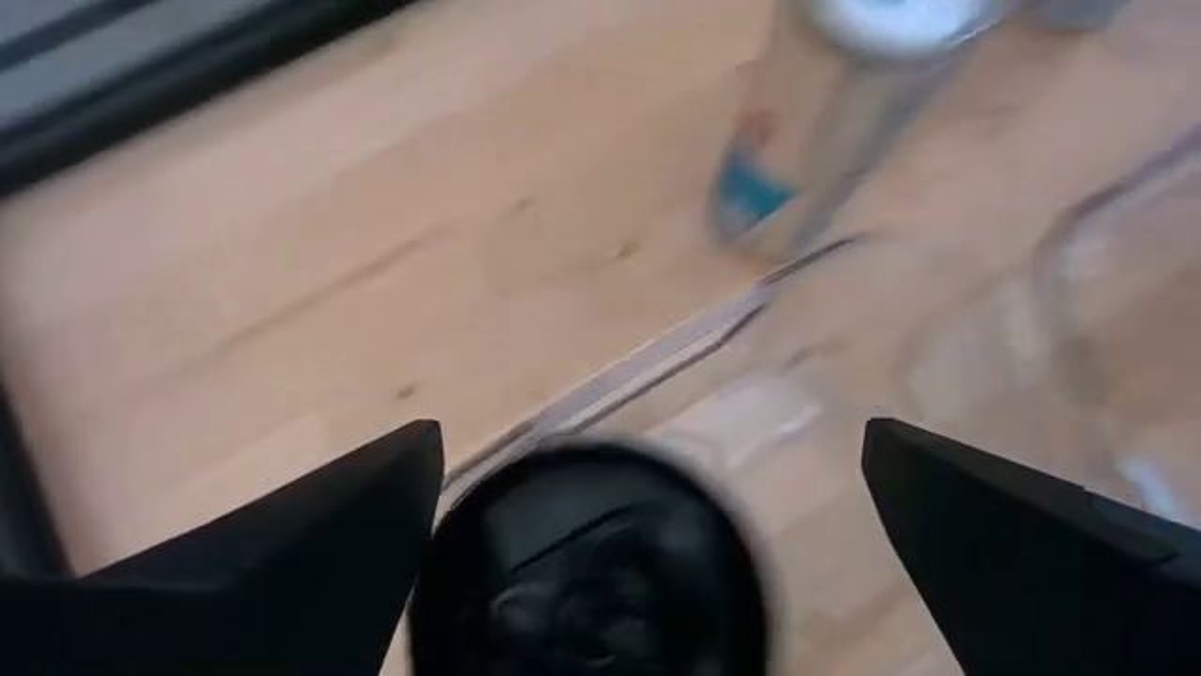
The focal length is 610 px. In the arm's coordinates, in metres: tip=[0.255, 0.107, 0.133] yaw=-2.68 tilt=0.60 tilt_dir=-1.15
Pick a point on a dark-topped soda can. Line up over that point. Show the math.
Dark-topped soda can: at (592, 571)
Where the gripper would land: (622, 480)
Offset right in the image ≈ -0.012 m
Offset up in the image ≈ -0.036 m
Image right, in the arm's axes = (cos(yaw), sin(yaw)) = (cos(-2.68), sin(-2.68)) = (-0.895, -0.445)
Image up, in the arm's axes = (-sin(yaw), cos(yaw)) = (0.445, -0.895)
Move = offset right * image right + offset up * image up = -0.012 * (-0.895, -0.445) + (-0.036) * (0.445, -0.895) = (-0.005, 0.038) m
New position = tip + move = (0.255, 0.107) + (-0.005, 0.038) = (0.250, 0.145) m
Distance to move = sqrt((-0.005)^2 + 0.038^2) = 0.038 m
Lined up to begin with (within 0.02 m)? 0.038 >= 0.02, so no
